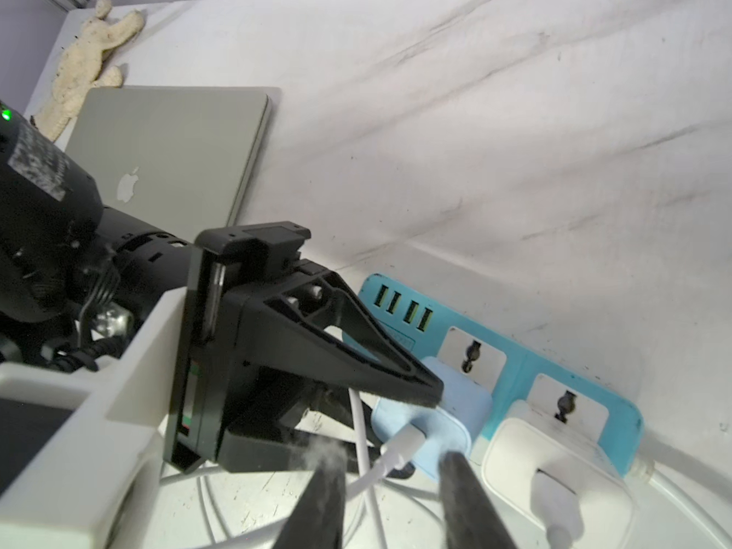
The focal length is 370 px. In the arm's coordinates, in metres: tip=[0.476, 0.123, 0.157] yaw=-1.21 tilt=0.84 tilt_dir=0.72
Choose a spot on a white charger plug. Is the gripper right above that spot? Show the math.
White charger plug: pixel (535, 445)
Where the gripper would land: (440, 448)
Gap right in the image ≈ 0.035 m
Gap up in the image ≈ 0.003 m
Image right, in the arm's axes = (cos(yaw), sin(yaw)) = (cos(-1.21), sin(-1.21)) = (0.353, -0.936)
Image up, in the arm's axes = (-sin(yaw), cos(yaw)) = (0.936, 0.353)
Move = gap right × image right + gap up × image up = 0.035 × (0.353, -0.936) + 0.003 × (0.936, 0.353) = (0.015, -0.032) m
Target = tip + move = (0.476, 0.123) + (0.015, -0.032) = (0.491, 0.091) m
Distance to move = √(0.015² + (-0.032)²) = 0.035 m
Lined up (within 0.02 m)? 0.035 ≥ 0.02, so no
